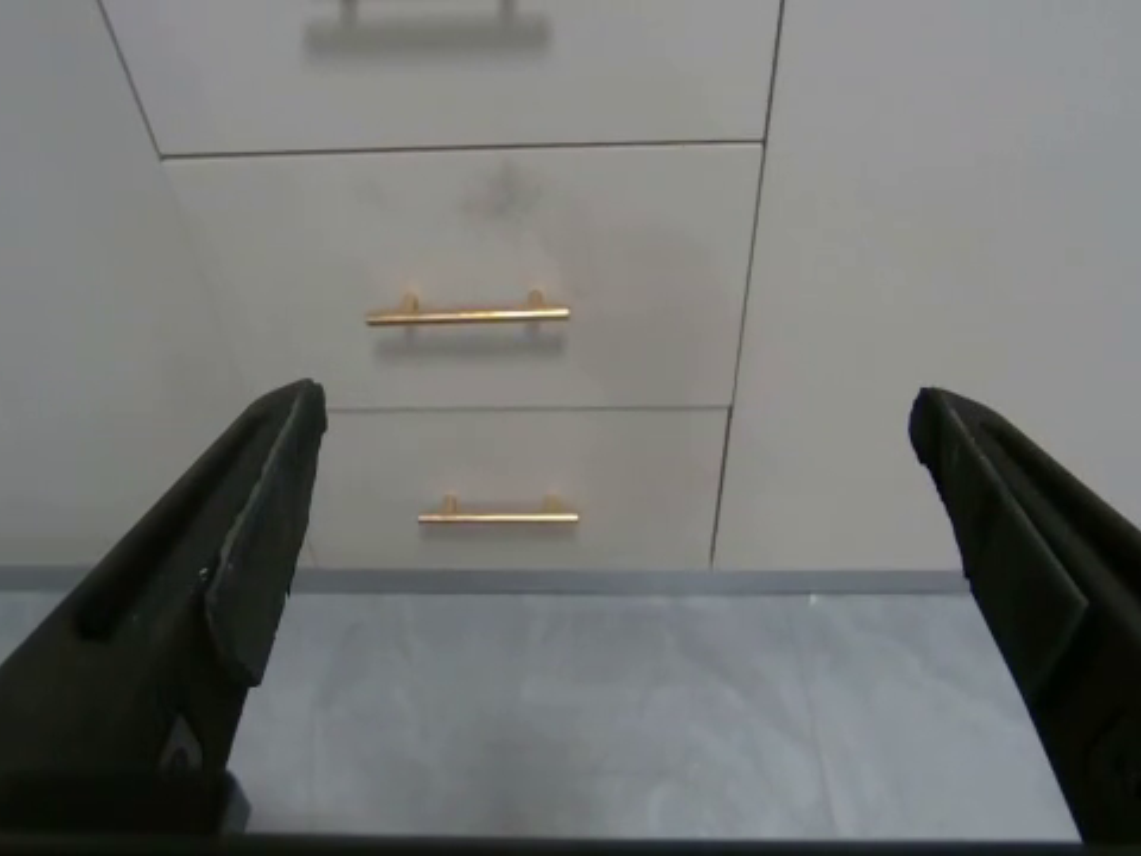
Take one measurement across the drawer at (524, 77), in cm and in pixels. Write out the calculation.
Physical span ≈ 40.2 cm
Edge pixels: (131, 77), (768, 77)
Apparent span = 768 − 131 = 637 px
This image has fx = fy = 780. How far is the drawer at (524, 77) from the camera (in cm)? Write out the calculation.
Depth = focal length × physical span / apparent span = 780 × 40.2 / 637 = 49.2 cm
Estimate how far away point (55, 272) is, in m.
0.59
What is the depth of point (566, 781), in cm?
74.2
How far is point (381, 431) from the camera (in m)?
0.69
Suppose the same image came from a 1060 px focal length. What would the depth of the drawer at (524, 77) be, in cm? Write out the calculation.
Depth = focal length × physical span / apparent span = 1060 × 40.2 / 637 = 66.9 cm
